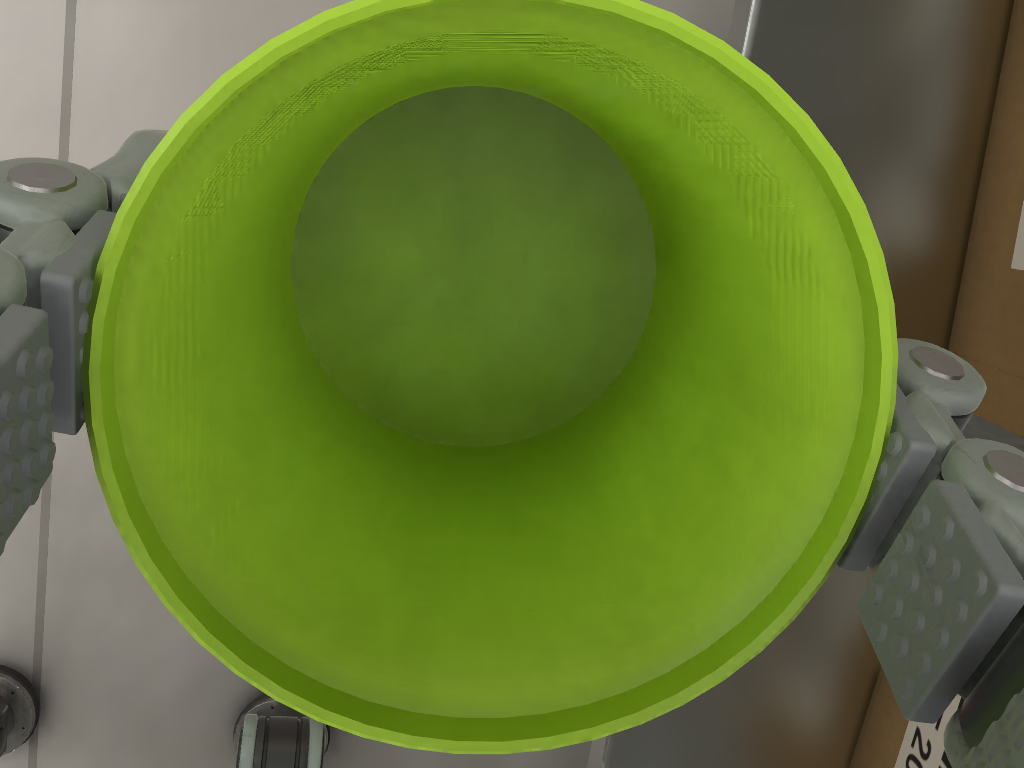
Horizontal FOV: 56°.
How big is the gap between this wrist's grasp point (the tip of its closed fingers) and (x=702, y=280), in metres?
0.044

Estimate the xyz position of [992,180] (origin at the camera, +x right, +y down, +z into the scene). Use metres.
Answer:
(0.314, -0.133, 0.634)

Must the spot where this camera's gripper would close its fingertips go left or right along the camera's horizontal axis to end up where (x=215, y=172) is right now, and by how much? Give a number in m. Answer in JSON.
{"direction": "left", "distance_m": 0.033}

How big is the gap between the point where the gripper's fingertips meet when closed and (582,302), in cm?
5.7

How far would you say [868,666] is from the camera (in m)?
0.731

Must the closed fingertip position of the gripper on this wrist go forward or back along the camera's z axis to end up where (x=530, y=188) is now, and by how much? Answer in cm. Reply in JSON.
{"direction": "forward", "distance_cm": 4.7}

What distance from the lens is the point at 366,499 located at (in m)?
0.176

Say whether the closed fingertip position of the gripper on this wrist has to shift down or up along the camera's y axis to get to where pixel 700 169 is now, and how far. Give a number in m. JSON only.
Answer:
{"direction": "up", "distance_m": 0.018}

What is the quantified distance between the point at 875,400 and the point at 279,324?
111mm

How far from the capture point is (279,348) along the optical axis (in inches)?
7.20

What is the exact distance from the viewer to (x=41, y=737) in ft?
3.138

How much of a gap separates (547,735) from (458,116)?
0.384 feet

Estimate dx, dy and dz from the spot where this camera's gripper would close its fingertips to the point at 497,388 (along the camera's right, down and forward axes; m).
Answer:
(-0.001, 0.015, 0.059)

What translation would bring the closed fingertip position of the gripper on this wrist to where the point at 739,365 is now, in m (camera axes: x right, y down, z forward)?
(0.039, 0.011, 0.009)

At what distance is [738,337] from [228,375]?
8.2cm

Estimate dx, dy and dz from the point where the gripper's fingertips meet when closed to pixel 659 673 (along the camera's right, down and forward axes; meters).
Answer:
(0.023, 0.055, -0.013)

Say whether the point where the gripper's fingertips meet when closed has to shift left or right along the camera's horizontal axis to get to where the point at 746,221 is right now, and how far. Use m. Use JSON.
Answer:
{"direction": "right", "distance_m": 0.037}

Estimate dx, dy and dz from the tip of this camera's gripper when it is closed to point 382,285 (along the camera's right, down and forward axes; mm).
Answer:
(-24, -6, 50)

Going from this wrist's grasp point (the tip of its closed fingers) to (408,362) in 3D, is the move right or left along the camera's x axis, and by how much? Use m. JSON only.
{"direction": "left", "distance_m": 0.020}

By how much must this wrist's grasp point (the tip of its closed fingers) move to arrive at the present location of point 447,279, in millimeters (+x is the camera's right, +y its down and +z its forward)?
(-11, -7, 51)
